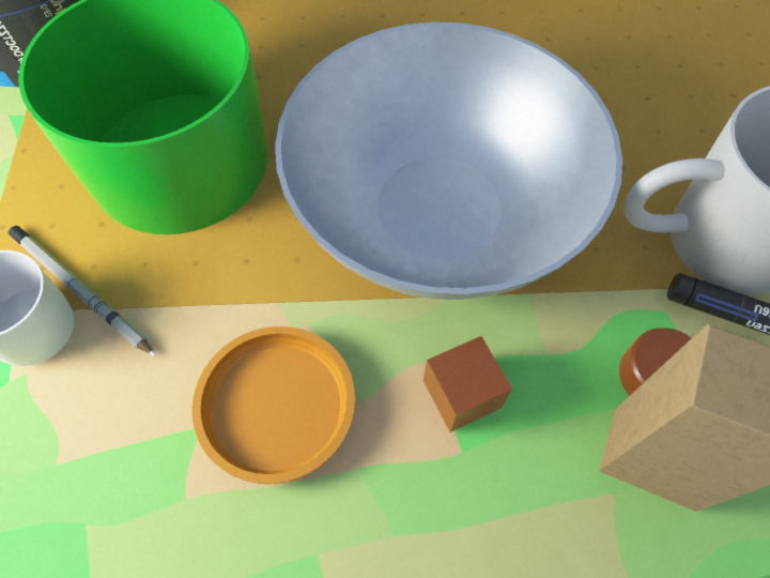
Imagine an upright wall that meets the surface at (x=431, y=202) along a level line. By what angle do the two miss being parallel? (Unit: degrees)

90

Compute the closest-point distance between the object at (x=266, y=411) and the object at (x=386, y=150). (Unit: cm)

4

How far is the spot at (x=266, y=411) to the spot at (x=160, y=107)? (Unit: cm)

22

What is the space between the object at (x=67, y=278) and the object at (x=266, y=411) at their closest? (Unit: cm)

3

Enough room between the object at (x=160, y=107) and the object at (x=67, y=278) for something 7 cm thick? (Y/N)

N

